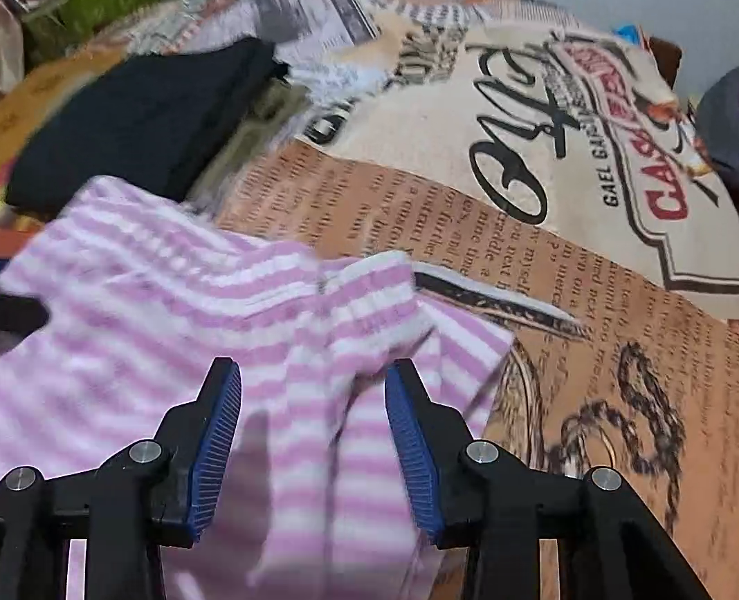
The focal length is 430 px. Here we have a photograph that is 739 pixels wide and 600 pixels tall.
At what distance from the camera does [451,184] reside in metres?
0.243

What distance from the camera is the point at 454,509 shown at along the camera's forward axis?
6.8 centimetres

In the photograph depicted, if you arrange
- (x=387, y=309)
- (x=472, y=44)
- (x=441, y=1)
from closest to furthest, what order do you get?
(x=387, y=309) < (x=472, y=44) < (x=441, y=1)

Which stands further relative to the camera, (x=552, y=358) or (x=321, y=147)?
(x=321, y=147)

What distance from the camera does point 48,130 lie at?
30.7 centimetres

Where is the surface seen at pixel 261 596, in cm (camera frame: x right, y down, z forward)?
(-2.7, 8.6, 9.8)

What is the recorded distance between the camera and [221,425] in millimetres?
90

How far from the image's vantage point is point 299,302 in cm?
15.1

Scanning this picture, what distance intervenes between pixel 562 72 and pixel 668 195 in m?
0.157

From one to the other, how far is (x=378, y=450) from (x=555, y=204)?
18.8 centimetres

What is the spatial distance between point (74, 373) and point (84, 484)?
3.52 inches

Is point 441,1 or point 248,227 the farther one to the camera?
point 441,1

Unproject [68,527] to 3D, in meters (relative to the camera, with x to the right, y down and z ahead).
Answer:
(-0.053, 0.044, 0.056)

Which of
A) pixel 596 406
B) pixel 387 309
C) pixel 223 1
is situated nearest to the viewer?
pixel 387 309

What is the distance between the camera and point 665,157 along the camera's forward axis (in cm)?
26.2

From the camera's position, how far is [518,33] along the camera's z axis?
15.40 inches

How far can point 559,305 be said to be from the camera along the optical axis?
0.709 feet

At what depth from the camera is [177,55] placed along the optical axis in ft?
1.228

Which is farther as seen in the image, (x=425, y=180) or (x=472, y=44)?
(x=472, y=44)

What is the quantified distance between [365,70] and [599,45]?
26.8 centimetres

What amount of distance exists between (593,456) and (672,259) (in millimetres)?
141

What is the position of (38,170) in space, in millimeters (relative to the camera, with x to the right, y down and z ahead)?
(-296, -115, 286)

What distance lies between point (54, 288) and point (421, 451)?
6.56 inches
